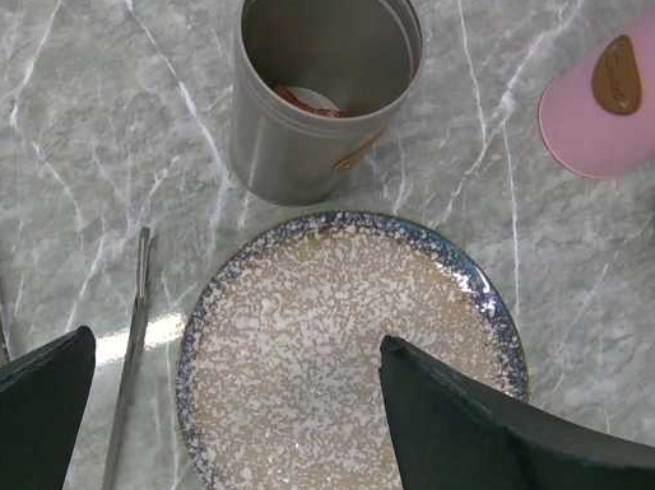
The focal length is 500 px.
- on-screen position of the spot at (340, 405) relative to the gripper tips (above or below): below
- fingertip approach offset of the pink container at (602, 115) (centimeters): 26.6
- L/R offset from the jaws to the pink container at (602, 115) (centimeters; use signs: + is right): +27.0
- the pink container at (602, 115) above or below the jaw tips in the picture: above
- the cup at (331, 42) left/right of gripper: right
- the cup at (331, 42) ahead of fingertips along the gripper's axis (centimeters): 27.2
